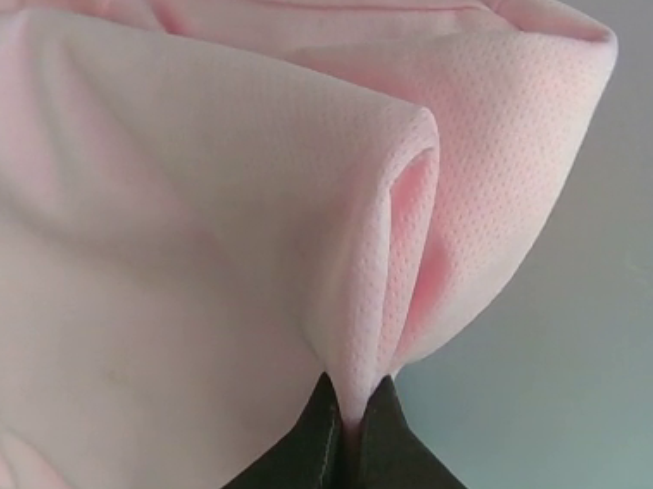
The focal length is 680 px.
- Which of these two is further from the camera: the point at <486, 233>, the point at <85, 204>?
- The point at <85, 204>
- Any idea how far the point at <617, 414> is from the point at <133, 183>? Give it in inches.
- 11.6 in
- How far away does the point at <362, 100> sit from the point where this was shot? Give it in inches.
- 4.8 in
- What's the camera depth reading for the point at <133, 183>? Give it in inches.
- 6.8 in
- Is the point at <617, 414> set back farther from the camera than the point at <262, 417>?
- Yes
